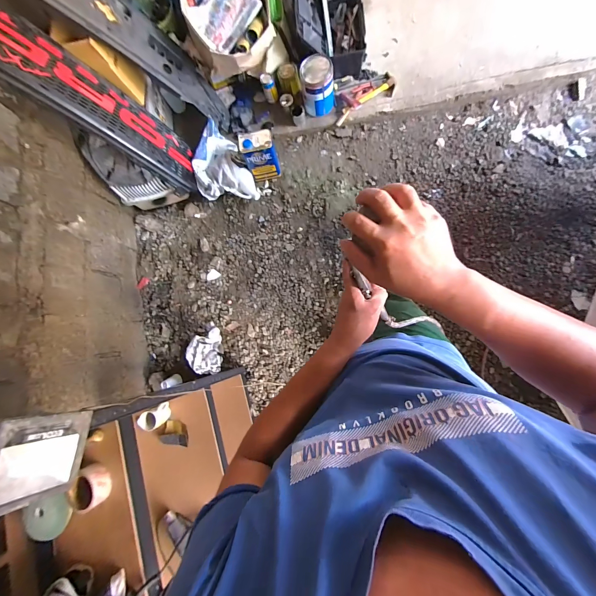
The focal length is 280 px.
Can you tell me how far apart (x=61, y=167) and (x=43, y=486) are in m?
1.33

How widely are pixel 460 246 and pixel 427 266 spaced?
1.36m

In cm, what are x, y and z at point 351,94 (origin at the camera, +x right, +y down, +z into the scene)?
(29.7, -112.1, 151.9)

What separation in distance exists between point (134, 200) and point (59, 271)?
58.5 centimetres

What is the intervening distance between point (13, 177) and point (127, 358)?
96.9cm

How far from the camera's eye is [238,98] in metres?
1.62

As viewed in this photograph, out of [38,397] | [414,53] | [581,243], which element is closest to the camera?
[38,397]

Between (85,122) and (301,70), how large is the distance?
100.1cm

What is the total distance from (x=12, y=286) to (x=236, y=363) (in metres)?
0.99

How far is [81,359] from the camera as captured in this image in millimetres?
1274

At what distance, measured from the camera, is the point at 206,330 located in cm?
161.2

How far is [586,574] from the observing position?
0.15 m

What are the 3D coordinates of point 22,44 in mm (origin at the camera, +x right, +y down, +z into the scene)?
(-983, -905, 983)

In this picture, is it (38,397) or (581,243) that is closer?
(38,397)

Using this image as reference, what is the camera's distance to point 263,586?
0.640 feet

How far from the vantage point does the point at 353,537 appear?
19.5 cm

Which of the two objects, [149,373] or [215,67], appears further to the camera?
[149,373]

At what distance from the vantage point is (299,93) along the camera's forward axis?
61.08 inches

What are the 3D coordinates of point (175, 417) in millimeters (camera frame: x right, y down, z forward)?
(-519, 510, 1171)

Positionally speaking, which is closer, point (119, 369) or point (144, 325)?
point (119, 369)

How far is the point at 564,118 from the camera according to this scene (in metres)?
1.44

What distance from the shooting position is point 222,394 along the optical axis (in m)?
1.24

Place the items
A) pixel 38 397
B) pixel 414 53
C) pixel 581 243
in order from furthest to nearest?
pixel 414 53
pixel 581 243
pixel 38 397
